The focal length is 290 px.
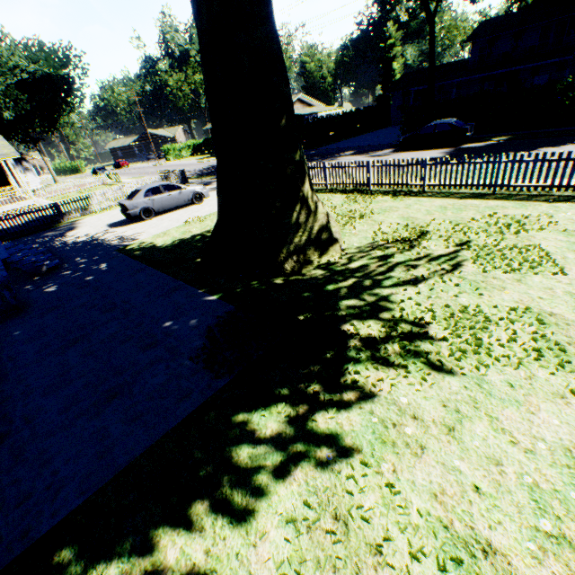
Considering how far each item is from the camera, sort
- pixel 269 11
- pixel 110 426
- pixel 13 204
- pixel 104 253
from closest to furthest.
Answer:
pixel 110 426 < pixel 269 11 < pixel 104 253 < pixel 13 204

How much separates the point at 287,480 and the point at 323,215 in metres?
6.31

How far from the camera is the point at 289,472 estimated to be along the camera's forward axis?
3352mm

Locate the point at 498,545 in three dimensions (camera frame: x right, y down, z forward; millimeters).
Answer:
(1862, 2283, 2541)

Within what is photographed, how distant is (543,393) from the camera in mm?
3684

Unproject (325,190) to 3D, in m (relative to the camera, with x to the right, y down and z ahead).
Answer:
(2.02, -5.16, 15.22)

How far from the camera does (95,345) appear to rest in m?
6.22

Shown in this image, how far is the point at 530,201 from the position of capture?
30.4 ft

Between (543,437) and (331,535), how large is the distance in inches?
102

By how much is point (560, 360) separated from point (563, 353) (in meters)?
0.18

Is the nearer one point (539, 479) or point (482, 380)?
point (539, 479)

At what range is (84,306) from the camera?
791 centimetres

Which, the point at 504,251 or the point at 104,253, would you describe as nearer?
the point at 504,251

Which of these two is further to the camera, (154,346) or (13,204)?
(13,204)

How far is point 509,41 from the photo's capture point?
3269 centimetres

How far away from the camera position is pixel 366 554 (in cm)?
263

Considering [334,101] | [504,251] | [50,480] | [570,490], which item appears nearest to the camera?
[570,490]

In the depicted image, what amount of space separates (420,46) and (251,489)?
104368 millimetres

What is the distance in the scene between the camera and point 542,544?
8.21 feet

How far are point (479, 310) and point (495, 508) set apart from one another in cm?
323

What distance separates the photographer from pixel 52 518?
333cm

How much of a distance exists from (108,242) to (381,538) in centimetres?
1464

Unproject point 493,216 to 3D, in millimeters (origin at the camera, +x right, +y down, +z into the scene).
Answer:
(6236, -2133, 8695)
